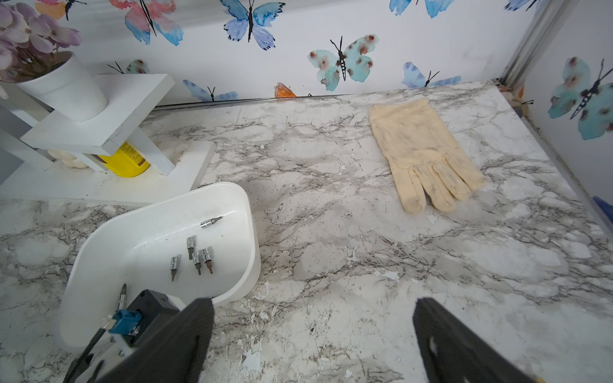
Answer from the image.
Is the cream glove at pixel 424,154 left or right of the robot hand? right
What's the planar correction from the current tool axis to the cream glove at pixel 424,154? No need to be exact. 20 centimeters right, 3 centimeters down
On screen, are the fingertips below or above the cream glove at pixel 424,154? below
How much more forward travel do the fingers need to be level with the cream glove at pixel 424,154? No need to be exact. 30 centimeters
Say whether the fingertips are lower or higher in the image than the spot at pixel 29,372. higher
